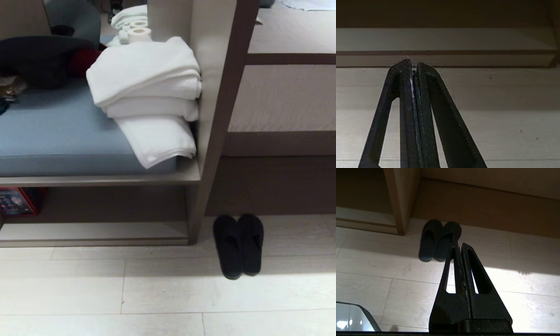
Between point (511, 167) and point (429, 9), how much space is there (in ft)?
1.431

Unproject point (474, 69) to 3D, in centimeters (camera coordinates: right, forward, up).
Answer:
(6.6, 88.1, 3.9)

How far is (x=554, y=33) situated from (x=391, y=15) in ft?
1.344

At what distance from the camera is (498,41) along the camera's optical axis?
0.841 metres

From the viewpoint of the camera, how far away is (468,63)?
0.857 m

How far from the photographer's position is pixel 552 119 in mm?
839

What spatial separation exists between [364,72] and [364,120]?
13.7cm

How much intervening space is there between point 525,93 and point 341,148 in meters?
0.473

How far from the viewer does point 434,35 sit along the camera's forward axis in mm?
824

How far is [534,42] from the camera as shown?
33.71 inches

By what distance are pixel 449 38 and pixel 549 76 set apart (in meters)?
0.280

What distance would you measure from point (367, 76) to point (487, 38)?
0.314 meters

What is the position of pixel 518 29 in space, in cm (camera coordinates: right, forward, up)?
(17.3, 87.0, 13.7)

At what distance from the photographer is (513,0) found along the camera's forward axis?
92.0 centimetres

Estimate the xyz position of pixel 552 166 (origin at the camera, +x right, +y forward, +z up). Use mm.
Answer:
(226, 775, -182)

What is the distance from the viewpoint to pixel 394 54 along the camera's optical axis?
789 mm

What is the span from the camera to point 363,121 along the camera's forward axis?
0.753m

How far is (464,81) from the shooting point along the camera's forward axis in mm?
856
